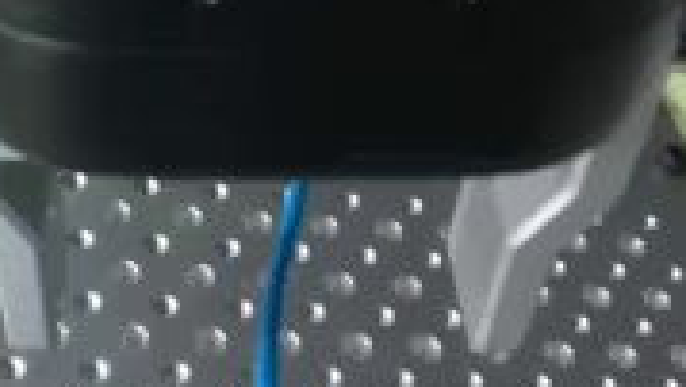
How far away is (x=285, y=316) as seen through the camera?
0.977 feet

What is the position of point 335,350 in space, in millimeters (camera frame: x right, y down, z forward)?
(-2, 40, 297)

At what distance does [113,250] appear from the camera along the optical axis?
291 millimetres

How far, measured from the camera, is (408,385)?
0.301 meters

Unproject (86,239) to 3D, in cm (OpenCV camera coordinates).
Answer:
(-6.6, 1.2, 29.4)

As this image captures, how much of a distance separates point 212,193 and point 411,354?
0.069 metres

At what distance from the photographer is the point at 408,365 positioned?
302 millimetres

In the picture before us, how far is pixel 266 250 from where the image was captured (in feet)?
1.018

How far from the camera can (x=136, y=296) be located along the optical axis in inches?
11.20

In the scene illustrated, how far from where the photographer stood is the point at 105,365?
269mm

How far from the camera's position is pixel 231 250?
308 mm

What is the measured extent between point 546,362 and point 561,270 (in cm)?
3.7

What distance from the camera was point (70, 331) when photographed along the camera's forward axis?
0.888 feet

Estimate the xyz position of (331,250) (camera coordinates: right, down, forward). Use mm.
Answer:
(-3, 16, 319)
